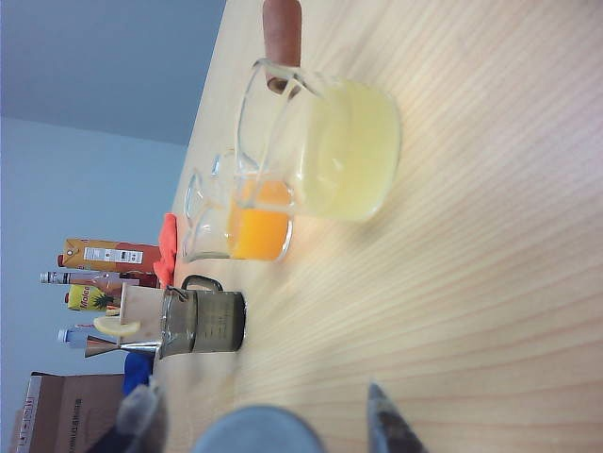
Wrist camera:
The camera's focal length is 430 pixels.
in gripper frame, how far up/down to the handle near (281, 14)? up 6.1 cm
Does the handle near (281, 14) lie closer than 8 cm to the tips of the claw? no
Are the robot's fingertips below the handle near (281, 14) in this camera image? yes
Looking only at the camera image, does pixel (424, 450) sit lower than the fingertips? yes
